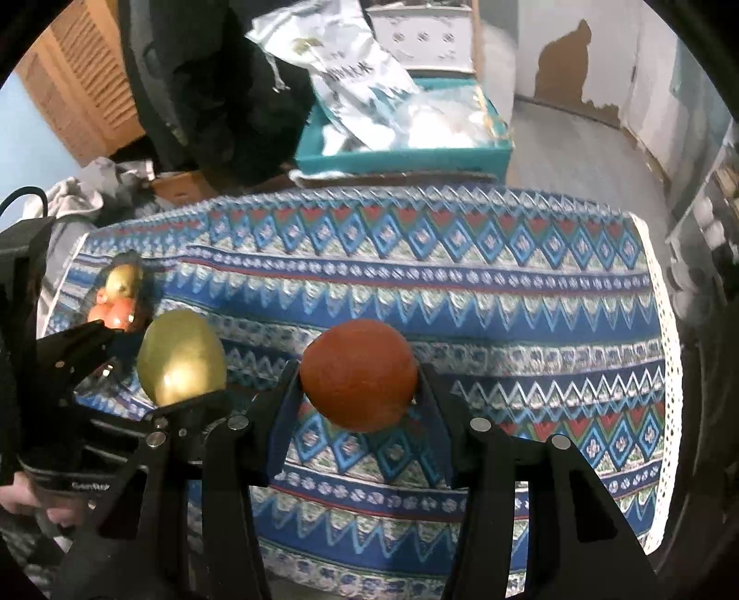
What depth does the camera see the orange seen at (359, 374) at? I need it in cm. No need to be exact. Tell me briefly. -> About 10 cm from the camera.
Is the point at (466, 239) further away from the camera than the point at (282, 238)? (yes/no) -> No.
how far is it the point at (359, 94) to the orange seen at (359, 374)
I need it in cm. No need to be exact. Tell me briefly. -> Somewhere around 47 cm.
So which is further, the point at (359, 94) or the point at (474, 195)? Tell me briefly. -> Probably the point at (359, 94).
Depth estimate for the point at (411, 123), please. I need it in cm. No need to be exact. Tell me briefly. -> Estimated at 40 cm.
